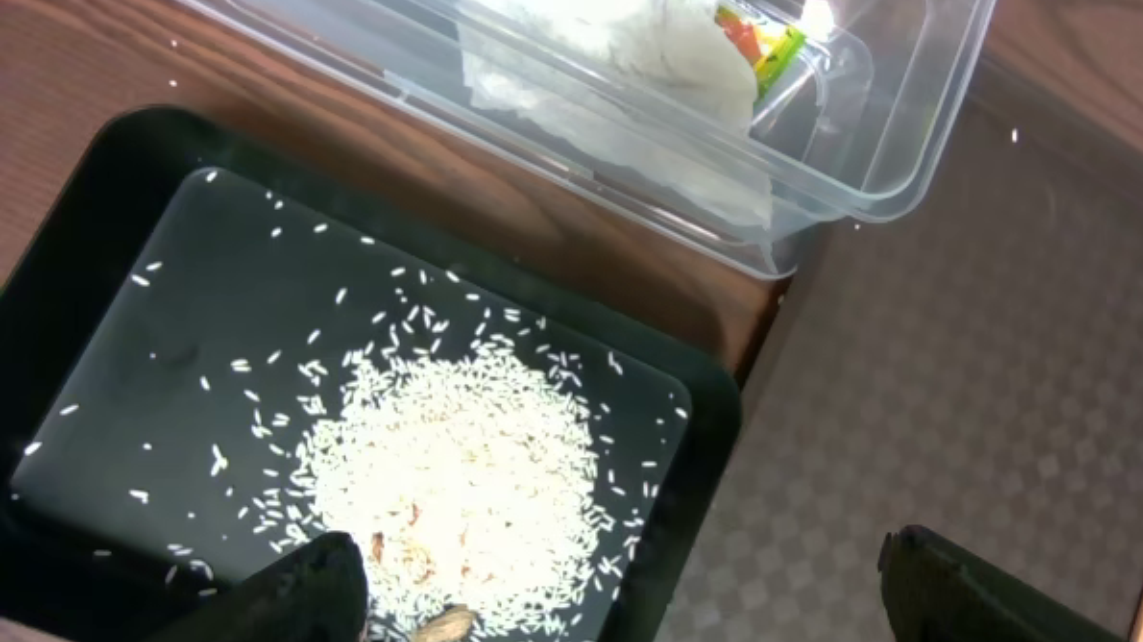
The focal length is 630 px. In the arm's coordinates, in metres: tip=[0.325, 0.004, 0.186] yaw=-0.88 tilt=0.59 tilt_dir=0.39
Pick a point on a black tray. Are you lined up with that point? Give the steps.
Black tray: at (91, 598)
Where the gripper would land: (532, 459)
Offset right in the picture ≈ -0.172 m
Offset up in the picture ≈ -0.054 m
Picture right, in the arm's axes = (cos(yaw), sin(yaw)) = (cos(-0.88), sin(-0.88)) = (0.637, -0.771)
Picture up, in the arm's axes = (-sin(yaw), cos(yaw)) = (0.771, 0.637)
Move = offset right · picture right + offset up · picture up = -0.172 · (0.637, -0.771) + (-0.054) · (0.771, 0.637) = (-0.151, 0.098) m
Target = tip + move = (0.325, 0.004) + (-0.151, 0.098) = (0.174, 0.102) m
Length of the move = √((-0.151)² + 0.098²) = 0.180 m
Lined up (within 0.02 m)? 0.180 ≥ 0.02, so no
